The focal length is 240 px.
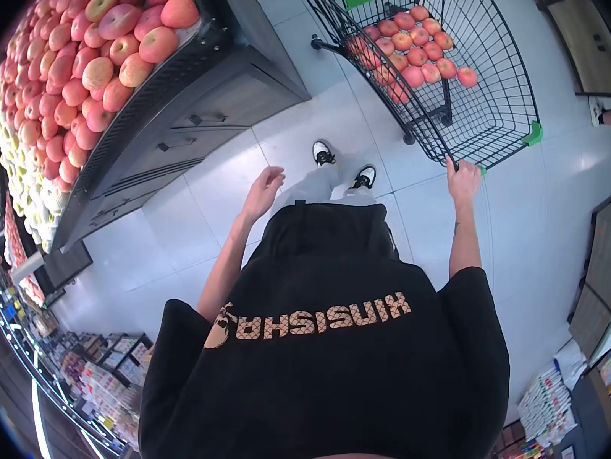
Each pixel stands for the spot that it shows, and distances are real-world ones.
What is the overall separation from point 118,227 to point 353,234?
235.4 centimetres

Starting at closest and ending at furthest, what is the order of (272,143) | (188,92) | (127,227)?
(188,92) < (272,143) < (127,227)

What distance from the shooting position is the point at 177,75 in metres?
0.38

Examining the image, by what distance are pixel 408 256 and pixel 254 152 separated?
43.46 inches

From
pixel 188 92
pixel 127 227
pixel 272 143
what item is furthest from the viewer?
pixel 127 227

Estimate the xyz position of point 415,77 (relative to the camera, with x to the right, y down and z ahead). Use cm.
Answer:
(35.9, -50.6, 59.8)

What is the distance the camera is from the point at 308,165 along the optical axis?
1207 mm

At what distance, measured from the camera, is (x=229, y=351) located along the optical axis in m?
0.22

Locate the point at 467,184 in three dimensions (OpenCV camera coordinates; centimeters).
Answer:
(38.6, -10.9, 45.5)

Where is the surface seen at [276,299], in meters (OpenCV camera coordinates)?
(-0.037, 0.089, 0.290)

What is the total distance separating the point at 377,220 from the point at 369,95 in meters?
0.89

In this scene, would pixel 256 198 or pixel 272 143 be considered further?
pixel 272 143

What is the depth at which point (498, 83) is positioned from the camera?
44.6cm

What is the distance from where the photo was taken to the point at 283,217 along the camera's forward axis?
498mm

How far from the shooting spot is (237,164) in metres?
1.31

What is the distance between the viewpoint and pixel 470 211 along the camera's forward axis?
0.44m

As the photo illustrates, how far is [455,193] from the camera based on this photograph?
0.47 meters

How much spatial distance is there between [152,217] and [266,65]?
163.5 cm

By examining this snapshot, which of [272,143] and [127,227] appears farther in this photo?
[127,227]

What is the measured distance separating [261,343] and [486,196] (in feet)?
4.89

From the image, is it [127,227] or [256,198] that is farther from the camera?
[127,227]

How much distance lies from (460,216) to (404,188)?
83.6 centimetres

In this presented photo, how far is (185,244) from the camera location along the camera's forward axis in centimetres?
162.4
